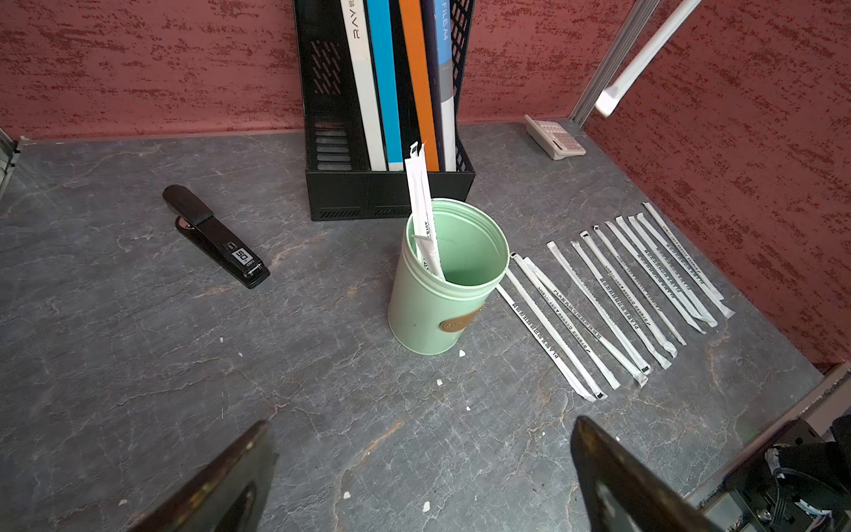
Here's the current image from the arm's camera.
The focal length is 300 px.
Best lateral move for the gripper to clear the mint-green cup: left.
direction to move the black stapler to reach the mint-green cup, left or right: right
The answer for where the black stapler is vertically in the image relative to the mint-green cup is up.
